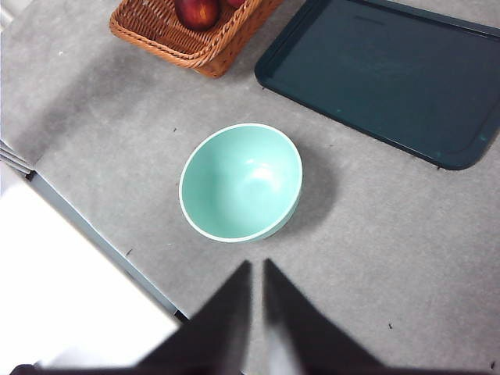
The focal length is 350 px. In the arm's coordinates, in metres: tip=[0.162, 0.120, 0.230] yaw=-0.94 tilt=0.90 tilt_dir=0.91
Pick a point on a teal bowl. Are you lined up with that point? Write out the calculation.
Teal bowl: pixel (241, 181)
Spot straight below the gripper: (335, 331)
Gap right in the picture ≈ -0.086 m
Gap up in the picture ≈ 0.153 m
Picture right, in the arm's axes = (cos(yaw), sin(yaw)) = (cos(-0.94), sin(-0.94)) = (0.590, -0.808)
Picture up, in the arm's axes = (-sin(yaw), cos(yaw)) = (0.808, 0.590)
Move = gap right × picture right + gap up × picture up = -0.086 × (0.590, -0.808) + 0.153 × (0.808, 0.590) = (0.073, 0.160) m
Goal = tip + move = (0.162, 0.120) + (0.073, 0.160) = (0.235, 0.280) m
Length of the move = √(0.073² + 0.160²) = 0.176 m
Lined up (within 0.02 m)? 0.176 ≥ 0.02, so no
